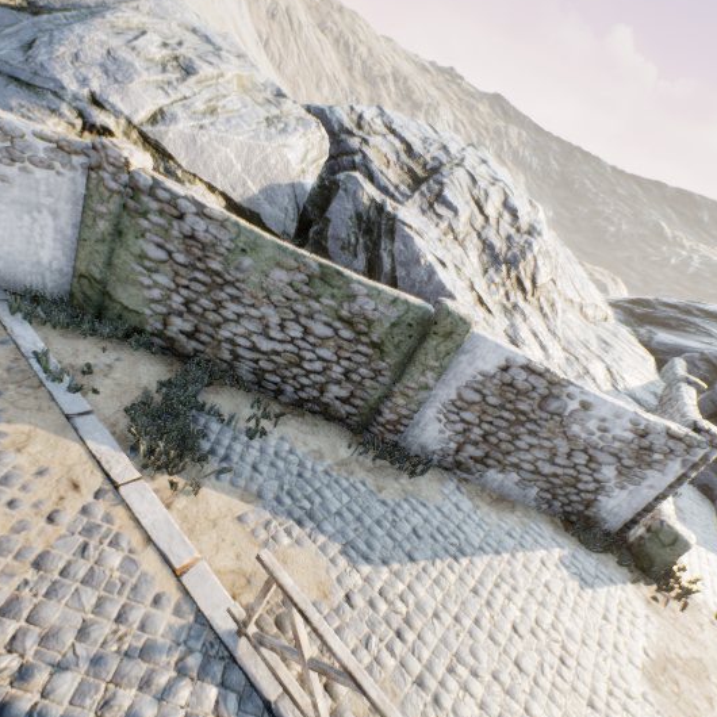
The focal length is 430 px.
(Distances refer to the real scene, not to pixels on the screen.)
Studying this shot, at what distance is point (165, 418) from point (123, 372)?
1.43 meters

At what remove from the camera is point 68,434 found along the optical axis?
19.2 feet

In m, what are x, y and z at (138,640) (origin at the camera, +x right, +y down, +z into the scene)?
(-2.25, 2.89, 4.26)

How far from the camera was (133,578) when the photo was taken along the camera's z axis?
4724mm

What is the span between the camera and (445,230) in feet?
45.3

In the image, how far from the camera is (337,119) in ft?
47.4

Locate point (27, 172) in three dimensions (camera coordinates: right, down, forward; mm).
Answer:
(-5407, -3030, 6919)

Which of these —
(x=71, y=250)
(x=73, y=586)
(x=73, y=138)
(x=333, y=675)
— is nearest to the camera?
(x=333, y=675)

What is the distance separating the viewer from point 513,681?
5.87 meters

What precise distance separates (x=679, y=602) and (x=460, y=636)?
6.30m

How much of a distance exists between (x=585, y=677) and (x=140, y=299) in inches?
378

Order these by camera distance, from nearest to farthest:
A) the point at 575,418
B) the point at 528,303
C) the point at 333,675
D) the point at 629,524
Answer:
1. the point at 333,675
2. the point at 575,418
3. the point at 629,524
4. the point at 528,303

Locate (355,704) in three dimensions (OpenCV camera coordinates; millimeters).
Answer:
(-45, 3836, 4706)

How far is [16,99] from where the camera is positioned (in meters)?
7.41

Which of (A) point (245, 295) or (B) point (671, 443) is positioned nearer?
(A) point (245, 295)

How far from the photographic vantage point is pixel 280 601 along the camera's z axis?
5285 millimetres

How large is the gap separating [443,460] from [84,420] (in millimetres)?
6714

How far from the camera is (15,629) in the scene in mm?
3875

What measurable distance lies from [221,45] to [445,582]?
14.0 m

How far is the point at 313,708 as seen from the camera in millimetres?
4132

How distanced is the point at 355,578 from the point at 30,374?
578 centimetres

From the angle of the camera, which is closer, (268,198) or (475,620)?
(475,620)
